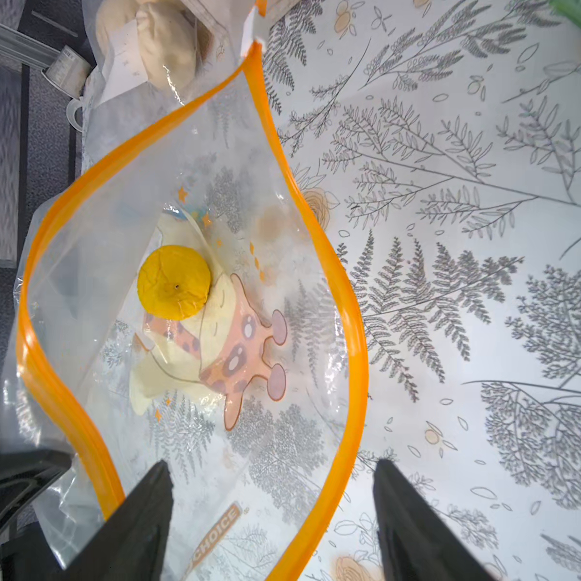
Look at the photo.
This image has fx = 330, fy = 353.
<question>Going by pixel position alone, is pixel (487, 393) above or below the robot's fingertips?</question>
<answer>above</answer>
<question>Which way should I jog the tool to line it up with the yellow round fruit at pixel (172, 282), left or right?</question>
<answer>left</answer>
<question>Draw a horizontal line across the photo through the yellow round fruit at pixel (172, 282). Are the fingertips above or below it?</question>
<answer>below</answer>
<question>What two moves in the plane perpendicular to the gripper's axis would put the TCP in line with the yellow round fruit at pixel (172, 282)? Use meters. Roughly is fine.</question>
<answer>0.09 left and 0.04 down</answer>
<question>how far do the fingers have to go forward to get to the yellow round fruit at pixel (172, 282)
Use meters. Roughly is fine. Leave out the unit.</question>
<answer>0.21</answer>
